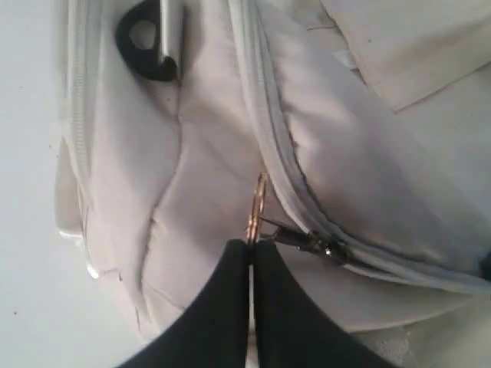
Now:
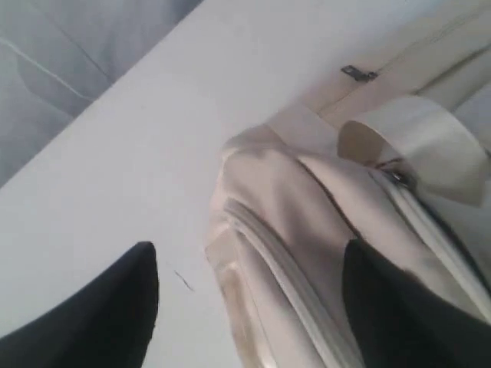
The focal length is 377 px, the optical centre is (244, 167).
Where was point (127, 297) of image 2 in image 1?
on the gripper
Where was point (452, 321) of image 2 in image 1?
on the gripper
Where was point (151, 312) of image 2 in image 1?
on the gripper
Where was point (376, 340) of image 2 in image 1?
on the gripper
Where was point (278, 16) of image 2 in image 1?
out of view
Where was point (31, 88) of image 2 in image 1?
out of view
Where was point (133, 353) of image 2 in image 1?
on the gripper
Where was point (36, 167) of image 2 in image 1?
out of view
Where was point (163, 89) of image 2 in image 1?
out of view
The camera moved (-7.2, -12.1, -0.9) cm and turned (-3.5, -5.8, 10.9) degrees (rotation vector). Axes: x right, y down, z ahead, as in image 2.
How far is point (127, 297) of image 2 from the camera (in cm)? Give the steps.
In image 1: it moves with the camera, so can't triangulate
Depth ≈ 9.1 cm
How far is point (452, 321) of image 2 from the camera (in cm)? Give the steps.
In image 1: it moves with the camera, so can't triangulate
Depth ≈ 7.4 cm
